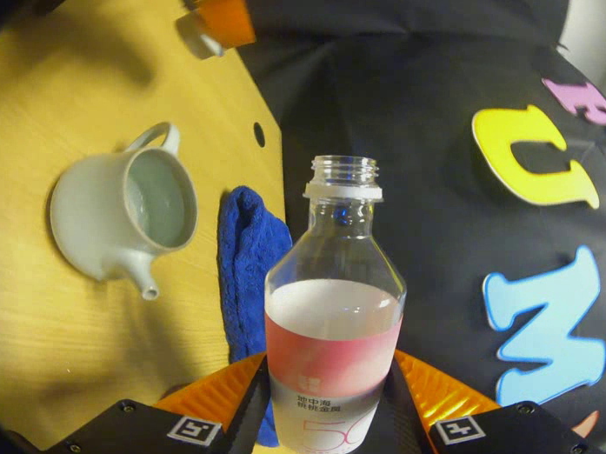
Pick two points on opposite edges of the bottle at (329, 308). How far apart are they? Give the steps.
Actual size ≈ 4.9 cm
Opposite edges: (264, 308), (402, 308)
Size in the image = 402 - 264 = 138 px
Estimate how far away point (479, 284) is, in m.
0.440
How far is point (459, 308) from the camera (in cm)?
43.4
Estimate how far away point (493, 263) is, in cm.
44.7
